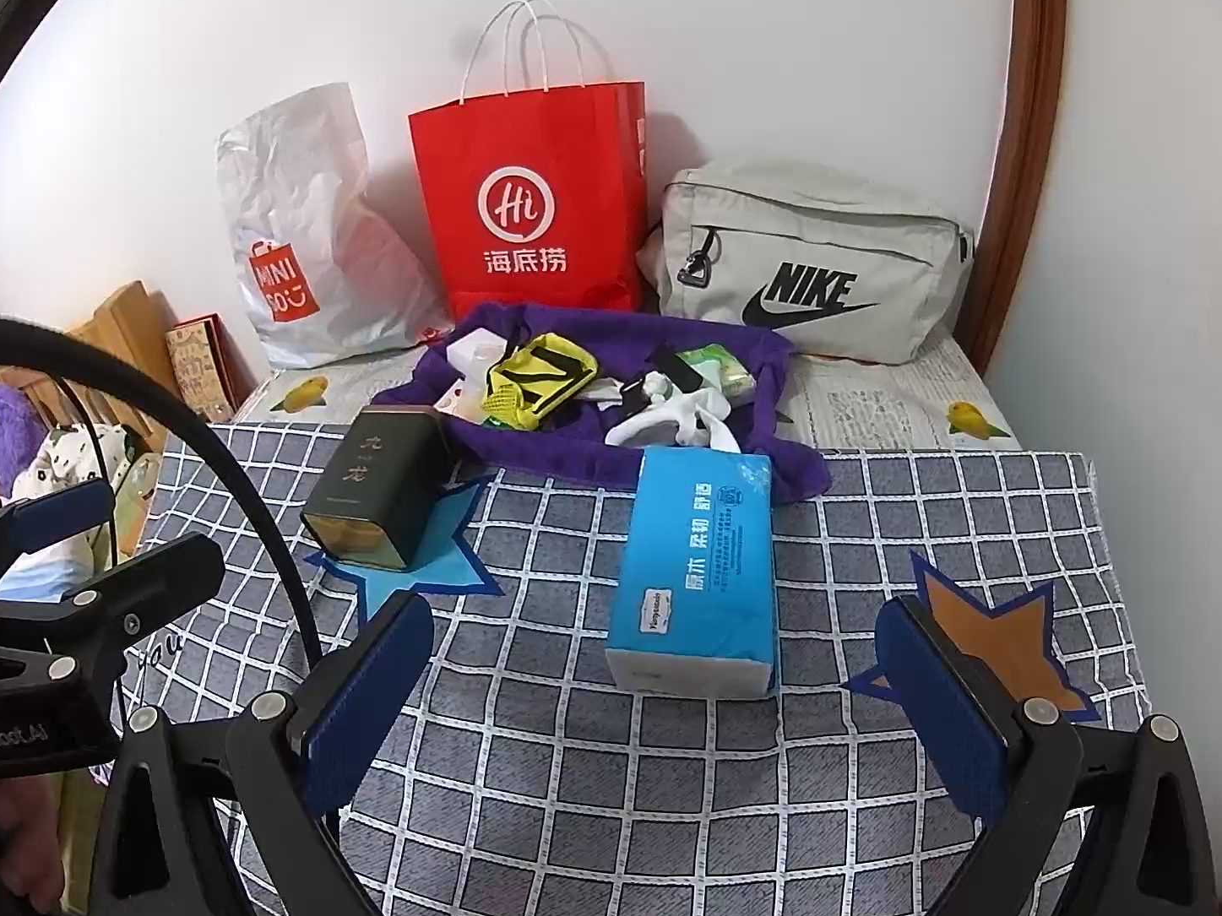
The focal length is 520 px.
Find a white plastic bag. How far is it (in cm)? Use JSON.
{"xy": [332, 285], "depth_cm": 46.0}
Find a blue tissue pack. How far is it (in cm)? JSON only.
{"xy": [693, 609], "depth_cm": 26.5}
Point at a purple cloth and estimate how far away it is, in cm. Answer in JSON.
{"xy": [567, 446], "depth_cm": 39.1}
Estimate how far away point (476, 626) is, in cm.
32.0
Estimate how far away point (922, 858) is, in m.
0.192
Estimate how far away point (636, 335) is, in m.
0.535
